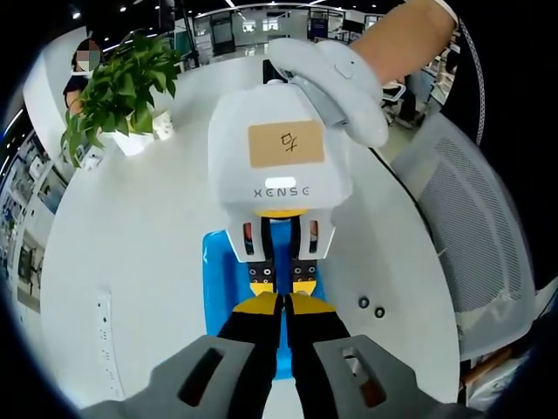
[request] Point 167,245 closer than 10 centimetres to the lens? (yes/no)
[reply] no
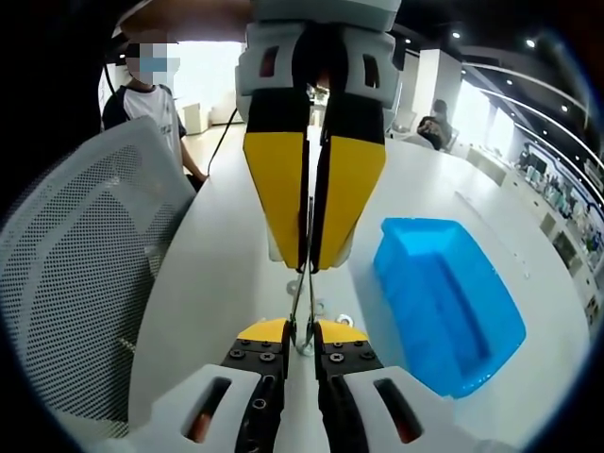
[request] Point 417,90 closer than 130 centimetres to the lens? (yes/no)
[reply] no
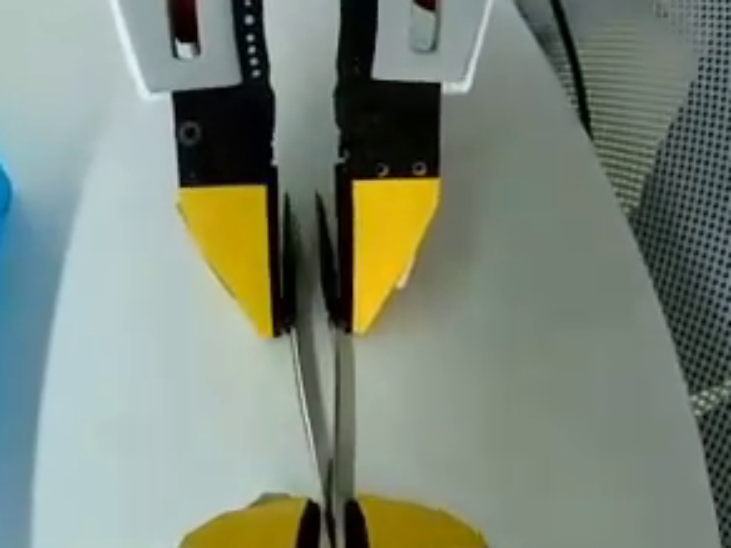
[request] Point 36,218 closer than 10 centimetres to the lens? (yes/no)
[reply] no
